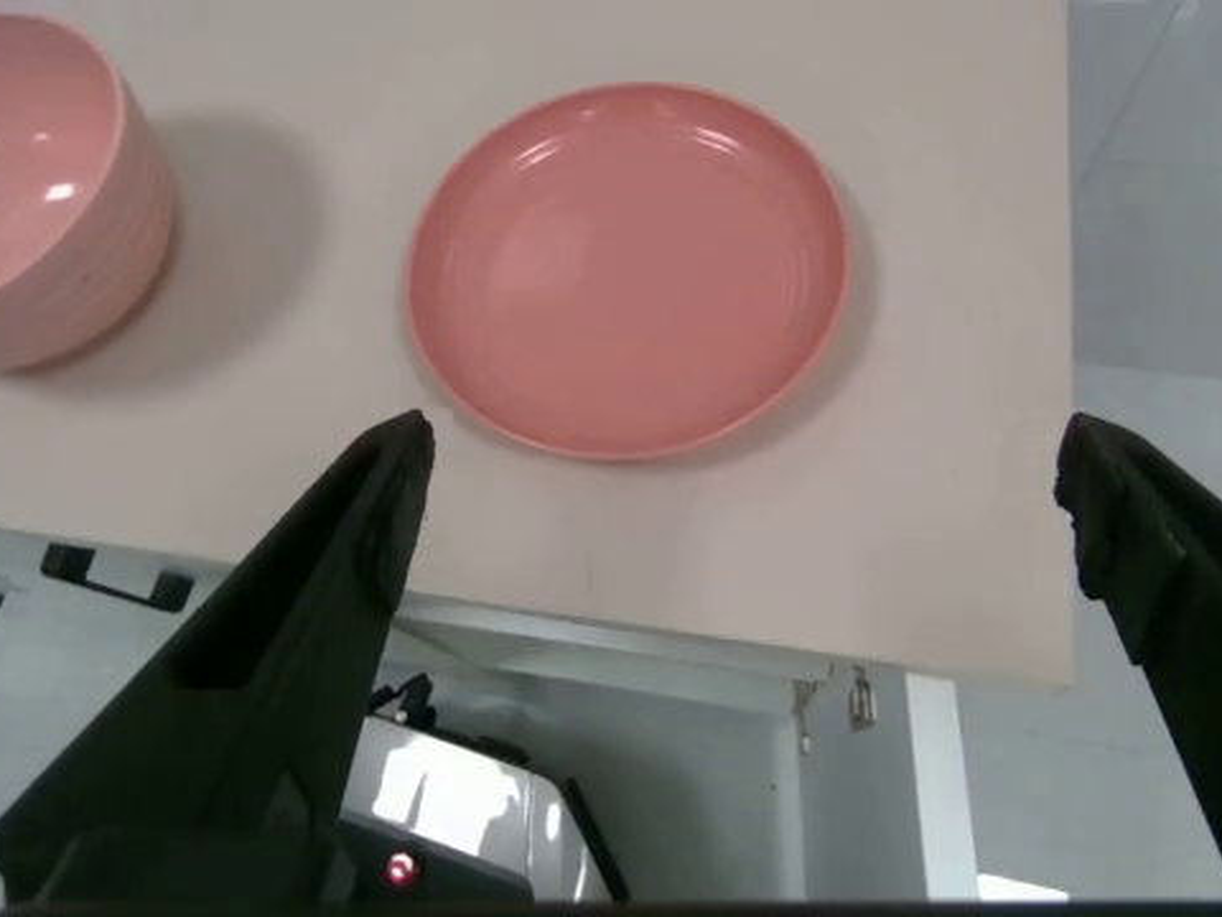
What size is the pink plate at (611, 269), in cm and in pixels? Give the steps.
Actual span ~ 17.0 cm
Edges: (413, 245), (842, 298)
Span in the image = sqrt((842 - 413)**2 + (298 - 245)**2) = 432 px
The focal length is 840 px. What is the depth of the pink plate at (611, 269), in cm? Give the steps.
Distance from the camera = focal length * actual span / span in the image = 840 * 17.0 / 432 = 33.1 cm
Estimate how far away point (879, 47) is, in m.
0.377
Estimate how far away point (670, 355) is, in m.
0.328
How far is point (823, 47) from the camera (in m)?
0.379
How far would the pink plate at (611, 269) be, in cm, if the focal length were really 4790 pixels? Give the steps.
Distance from the camera = focal length * actual span / span in the image = 4790 * 17.0 / 432 = 188.5 cm
